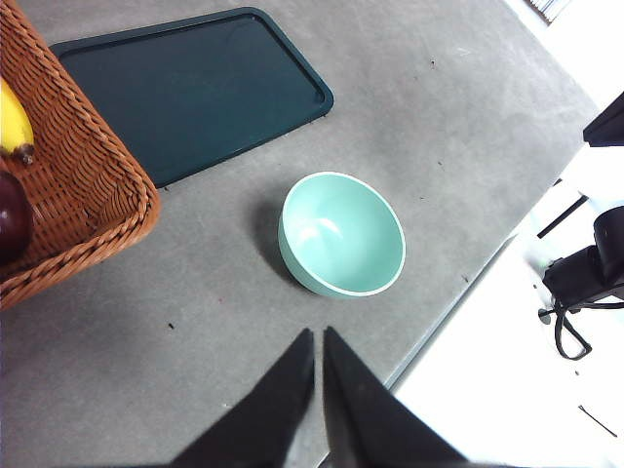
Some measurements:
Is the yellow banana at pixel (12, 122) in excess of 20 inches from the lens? No
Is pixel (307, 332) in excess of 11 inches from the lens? No
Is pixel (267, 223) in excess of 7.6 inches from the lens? Yes
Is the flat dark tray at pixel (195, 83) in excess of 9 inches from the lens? Yes
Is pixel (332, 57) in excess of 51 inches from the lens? No
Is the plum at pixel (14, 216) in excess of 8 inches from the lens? Yes
